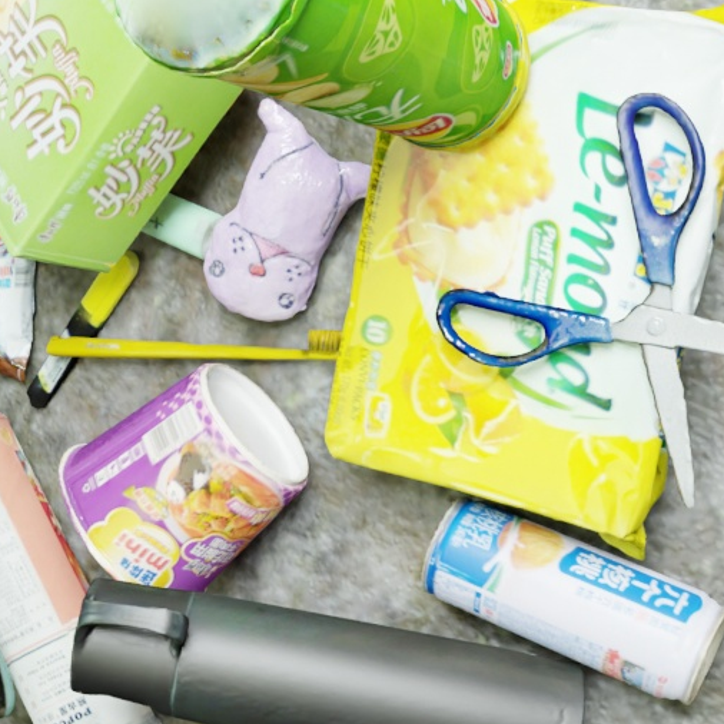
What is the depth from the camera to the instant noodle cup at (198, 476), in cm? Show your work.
Edge pixels: (88, 552), (290, 423)
Actual size across the view ≈ 12.9 cm
Apparent size = √((290 - 88)² + (552 - 423)²) = 240 px
Focal length ≈ 1310 px
Distance from the camera = focal length · actual size / apparent size = 1310 · 12.9 / 240 = 70.4 cm
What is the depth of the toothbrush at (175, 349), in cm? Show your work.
Edge pixels: (47, 346), (339, 346)
Actual size across the view ≈ 16.3 cm
Apparent size = 339 - 47 = 292 px
Distance from the camera = focal length · actual size / apparent size = 1310 · 16.3 / 292 = 73.1 cm
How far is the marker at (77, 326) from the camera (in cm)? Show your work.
Edge pixels: (134, 251), (30, 402)
Actual size across the view ≈ 10.9 cm
Apparent size = √((134 - 30)² + (402 - 251)²) = 183 px
Distance from the camera = focal length · actual size / apparent size = 1310 · 10.9 / 183 = 78.0 cm
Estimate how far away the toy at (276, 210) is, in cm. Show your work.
Edge pixels: (301, 122), (229, 311)
Actual size across the view ≈ 10.5 cm
Apparent size = √((301 - 229)² + (311 - 122)²) = 202 px
Distance from the camera = focal length · actual size / apparent size = 1310 · 10.5 / 202 = 68.1 cm
